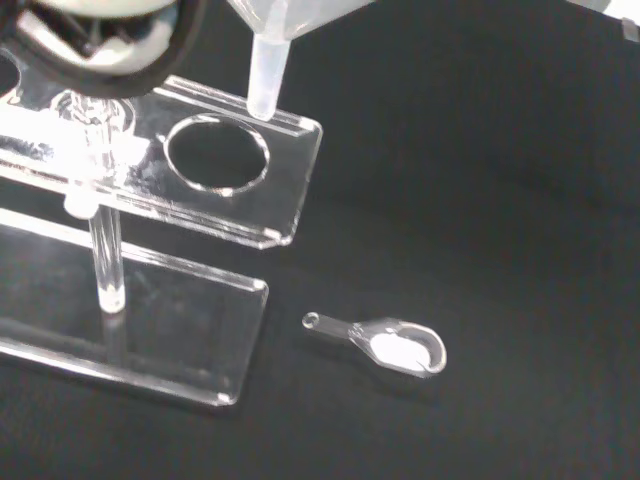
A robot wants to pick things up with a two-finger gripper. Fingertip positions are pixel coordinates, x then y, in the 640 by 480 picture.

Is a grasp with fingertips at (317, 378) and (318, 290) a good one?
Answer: No

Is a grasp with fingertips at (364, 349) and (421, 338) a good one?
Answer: No

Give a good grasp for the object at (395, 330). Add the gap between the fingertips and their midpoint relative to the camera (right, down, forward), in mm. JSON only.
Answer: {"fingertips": [[387, 372], [398, 316]], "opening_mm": 47, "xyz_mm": [52, 76, 452]}

